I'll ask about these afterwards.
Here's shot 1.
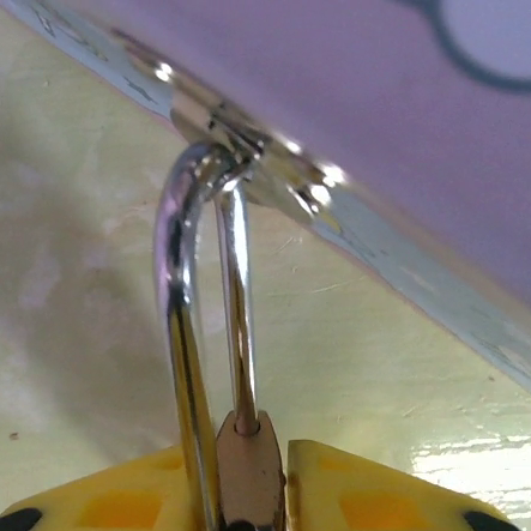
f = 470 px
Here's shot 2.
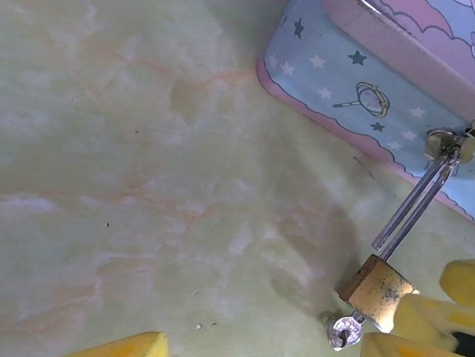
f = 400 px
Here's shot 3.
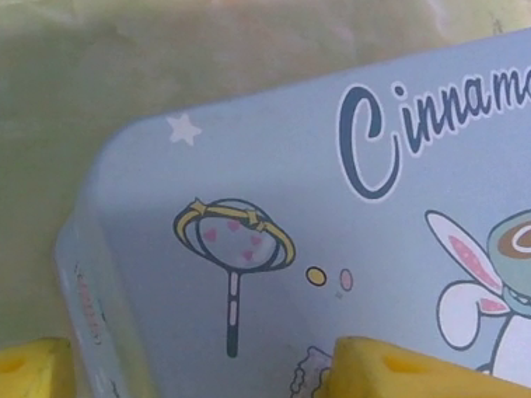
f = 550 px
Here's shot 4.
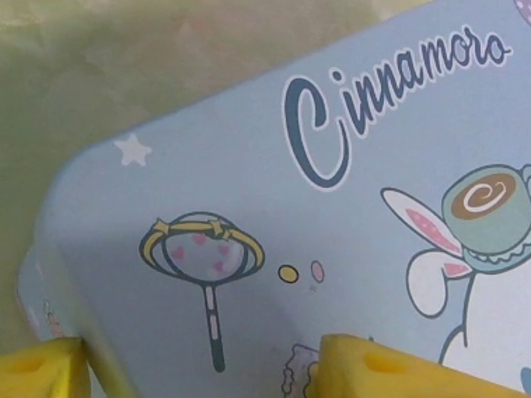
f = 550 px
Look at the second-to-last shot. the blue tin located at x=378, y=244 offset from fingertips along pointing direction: 1.4 cm
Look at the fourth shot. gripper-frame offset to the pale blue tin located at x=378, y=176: right: 3.7 cm; up: 1.3 cm; forward: 3.1 cm
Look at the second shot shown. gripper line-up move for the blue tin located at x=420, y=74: right: 5.3 cm; up: 4.5 cm
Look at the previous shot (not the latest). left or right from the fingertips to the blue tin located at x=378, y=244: right
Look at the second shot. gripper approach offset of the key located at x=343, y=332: 6.3 cm
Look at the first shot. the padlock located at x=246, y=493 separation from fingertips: 2.2 cm
